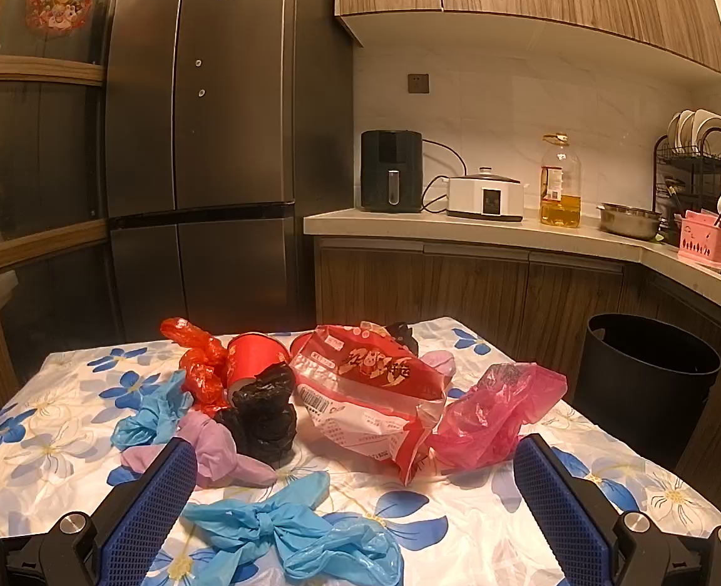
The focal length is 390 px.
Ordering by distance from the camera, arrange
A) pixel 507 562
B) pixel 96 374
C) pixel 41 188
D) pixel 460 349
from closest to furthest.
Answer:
pixel 507 562
pixel 96 374
pixel 460 349
pixel 41 188

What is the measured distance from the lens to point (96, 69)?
98.2 cm

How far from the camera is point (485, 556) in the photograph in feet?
0.727

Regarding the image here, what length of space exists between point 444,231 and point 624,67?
1.214 m

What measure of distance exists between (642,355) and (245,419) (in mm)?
621

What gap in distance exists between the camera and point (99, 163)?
3.697ft

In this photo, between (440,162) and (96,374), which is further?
(440,162)

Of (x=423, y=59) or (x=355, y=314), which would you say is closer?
(x=355, y=314)

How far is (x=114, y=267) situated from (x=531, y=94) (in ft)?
5.707

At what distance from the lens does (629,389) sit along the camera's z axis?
0.380 m

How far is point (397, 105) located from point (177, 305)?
114.6cm

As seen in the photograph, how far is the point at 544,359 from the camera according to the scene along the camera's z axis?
104.1 cm

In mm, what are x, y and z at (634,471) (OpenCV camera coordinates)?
(282, 171, 288)

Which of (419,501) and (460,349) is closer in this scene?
(419,501)

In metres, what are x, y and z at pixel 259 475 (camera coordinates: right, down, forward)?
(-0.083, 0.147, 0.282)

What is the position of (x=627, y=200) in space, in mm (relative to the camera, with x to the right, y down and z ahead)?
(1127, -427, 1327)

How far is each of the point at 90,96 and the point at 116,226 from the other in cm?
54.4

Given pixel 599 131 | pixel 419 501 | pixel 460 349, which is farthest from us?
pixel 599 131

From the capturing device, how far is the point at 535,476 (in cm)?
9.0

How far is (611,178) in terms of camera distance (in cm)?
132.8

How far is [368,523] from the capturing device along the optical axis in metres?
0.246

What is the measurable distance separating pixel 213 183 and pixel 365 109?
81.3 centimetres

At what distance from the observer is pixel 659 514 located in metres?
0.228
